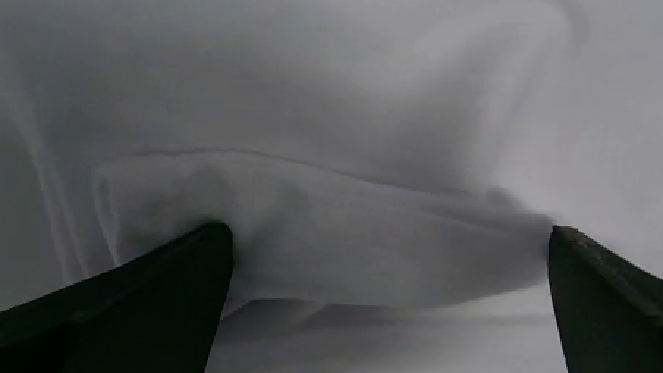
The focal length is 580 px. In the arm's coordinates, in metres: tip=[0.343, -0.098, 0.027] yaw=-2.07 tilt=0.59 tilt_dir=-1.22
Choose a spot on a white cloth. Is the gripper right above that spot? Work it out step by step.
White cloth: pixel (389, 213)
Going straight down, the gripper lands at: (370, 218)
Error right in the image: about 0.005 m
Error up in the image: about 0.001 m
Image right, in the arm's axes = (cos(yaw), sin(yaw)) = (cos(-2.07), sin(-2.07)) = (-0.479, -0.878)
Image up, in the arm's axes = (-sin(yaw), cos(yaw)) = (0.878, -0.479)
Move = error right * image right + error up * image up = 0.005 * (-0.479, -0.878) + 0.001 * (0.878, -0.479) = (-0.002, -0.005) m
Target = tip + move = (0.343, -0.098) + (-0.002, -0.005) = (0.341, -0.103) m
Length of the move = sqrt((-0.002)^2 + (-0.005)^2) = 0.005 m
Lined up (within 0.02 m)? 0.005 < 0.02, so yes
